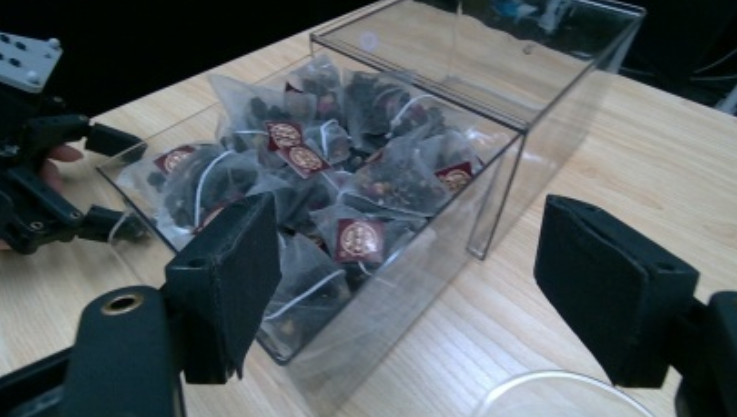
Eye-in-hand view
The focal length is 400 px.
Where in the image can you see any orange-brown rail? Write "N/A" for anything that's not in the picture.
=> N/A
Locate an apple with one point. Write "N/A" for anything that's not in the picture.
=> N/A
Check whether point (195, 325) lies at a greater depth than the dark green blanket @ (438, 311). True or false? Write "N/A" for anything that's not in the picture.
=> N/A
